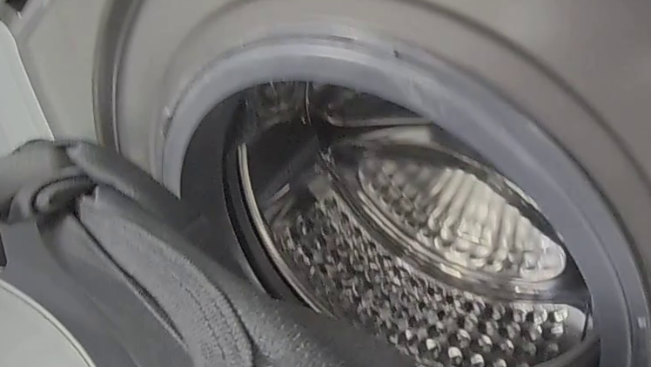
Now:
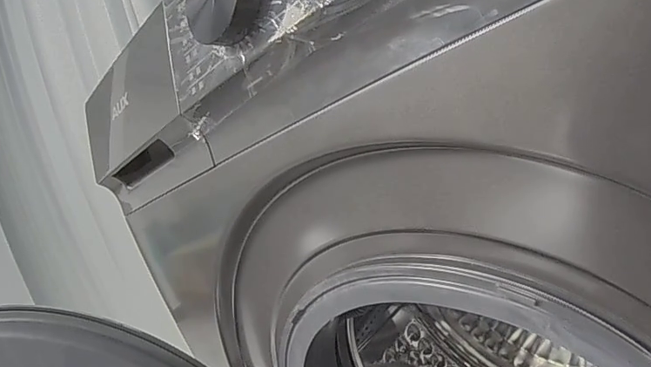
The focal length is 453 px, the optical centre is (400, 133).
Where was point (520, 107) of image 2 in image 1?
out of view
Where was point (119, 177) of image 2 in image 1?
[10, 3]
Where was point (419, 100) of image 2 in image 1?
out of view
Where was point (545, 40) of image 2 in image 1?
out of view
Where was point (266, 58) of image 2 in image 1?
out of view
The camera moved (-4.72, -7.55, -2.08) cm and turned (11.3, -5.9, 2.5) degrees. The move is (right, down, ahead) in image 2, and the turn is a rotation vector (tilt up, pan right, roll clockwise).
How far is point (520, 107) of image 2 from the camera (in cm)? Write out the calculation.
Same point in image 1: out of view, so can't triangulate
Depth ≈ 17.4 cm
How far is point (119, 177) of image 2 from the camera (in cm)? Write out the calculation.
Same point in image 1: (10, 3)
Lens distortion: too large to triangulate
Depth ≈ 38.5 cm
